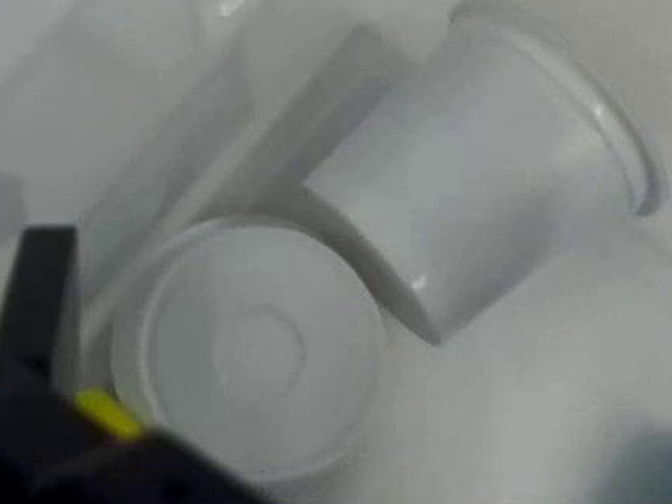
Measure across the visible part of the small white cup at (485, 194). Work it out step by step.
True span ≈ 3.9 cm
Opposite edges: (384, 94), (548, 256)
Apparent span = sqrt((548 - 384)^2 + (256 - 94)^2) = 231 px
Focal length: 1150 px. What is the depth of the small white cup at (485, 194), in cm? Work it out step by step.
Depth = focal length * true span / apparent span = 1150 * 3.9 / 231 = 19.4 cm
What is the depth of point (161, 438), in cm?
9.8
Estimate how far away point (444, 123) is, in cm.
19.4
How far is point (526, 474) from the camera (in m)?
0.220
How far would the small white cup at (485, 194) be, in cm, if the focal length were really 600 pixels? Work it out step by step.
Depth = focal length * true span / apparent span = 600 * 3.9 / 231 = 10.1 cm
